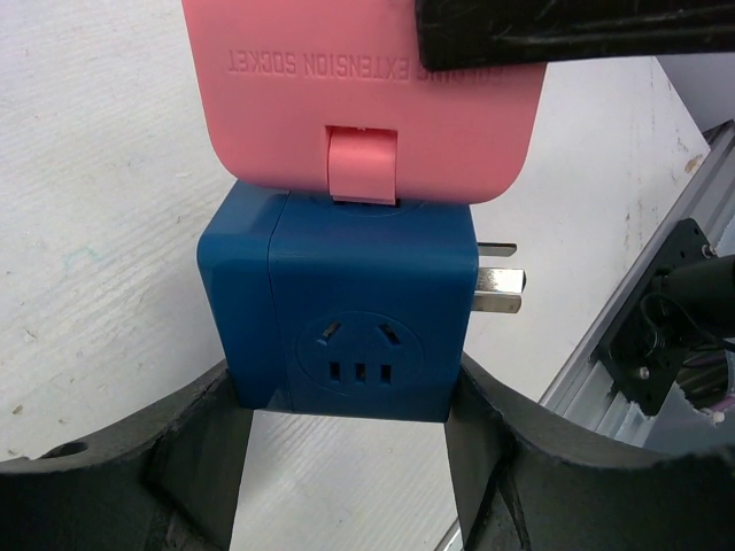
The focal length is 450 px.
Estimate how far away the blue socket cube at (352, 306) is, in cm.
10.0
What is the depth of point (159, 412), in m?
0.092
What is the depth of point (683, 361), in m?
0.366
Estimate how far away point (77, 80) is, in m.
0.207
